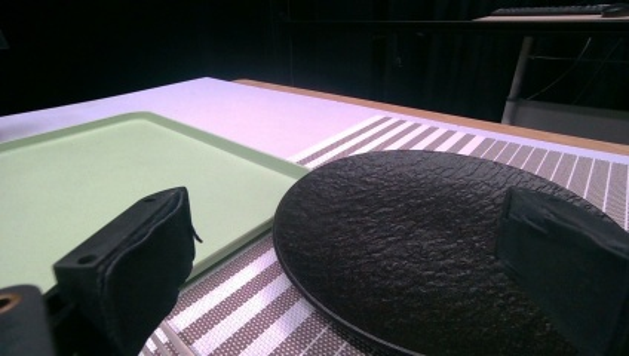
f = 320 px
Q1. The spot at pixel (368, 284) is how far from the camera? Use centimeters.
A1. 17.3

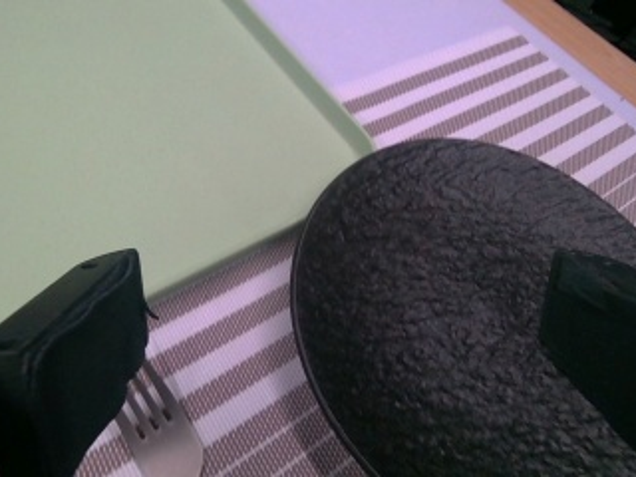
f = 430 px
Q2. The spot at pixel (191, 78) is how far from the camera? Use centimeters.
A2. 28.0

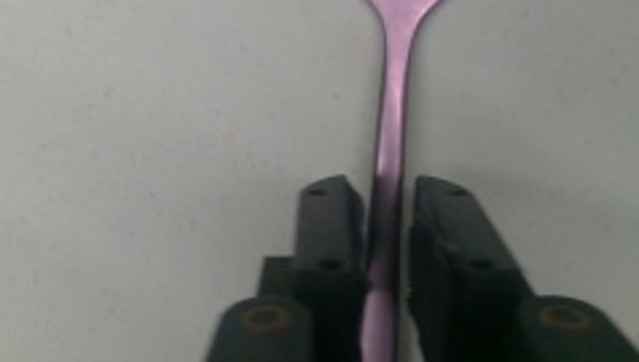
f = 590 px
Q3. The spot at pixel (342, 25) is how far from the camera? Use centimeters.
A3. 11.6

